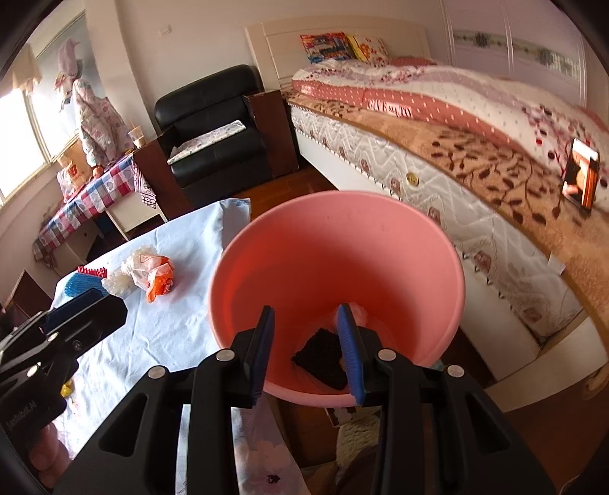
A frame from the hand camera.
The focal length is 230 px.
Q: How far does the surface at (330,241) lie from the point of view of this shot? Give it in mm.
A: about 305mm
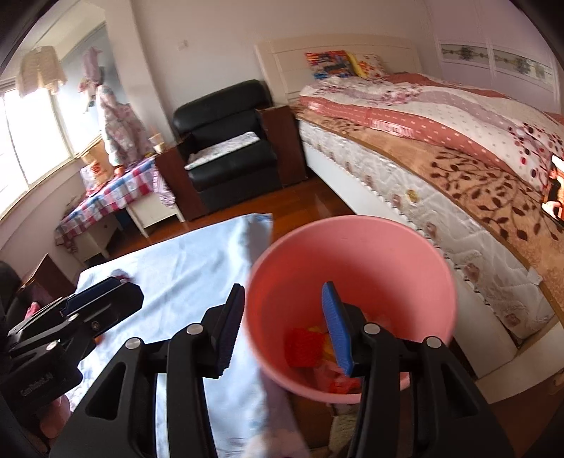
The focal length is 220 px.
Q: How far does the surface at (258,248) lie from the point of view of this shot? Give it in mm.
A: about 332mm
